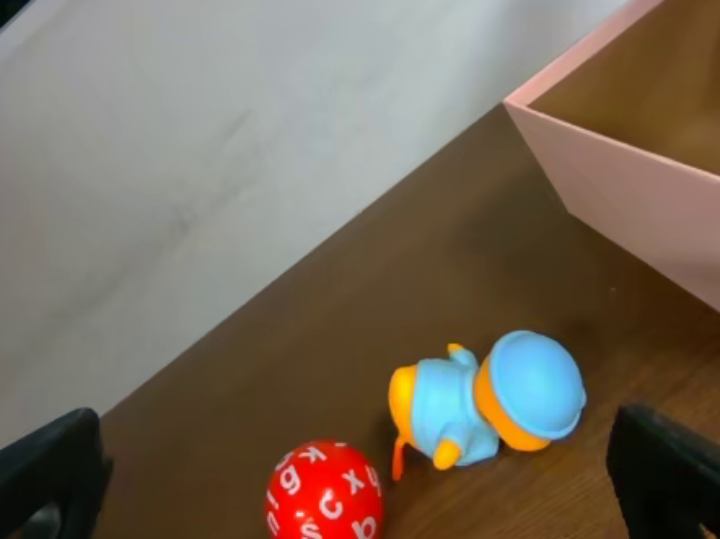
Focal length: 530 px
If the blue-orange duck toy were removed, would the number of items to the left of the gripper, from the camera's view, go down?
no
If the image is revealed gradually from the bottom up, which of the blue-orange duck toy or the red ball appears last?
the blue-orange duck toy
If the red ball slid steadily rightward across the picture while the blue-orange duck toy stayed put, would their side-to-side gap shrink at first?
yes
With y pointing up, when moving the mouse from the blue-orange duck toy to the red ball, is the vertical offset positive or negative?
negative
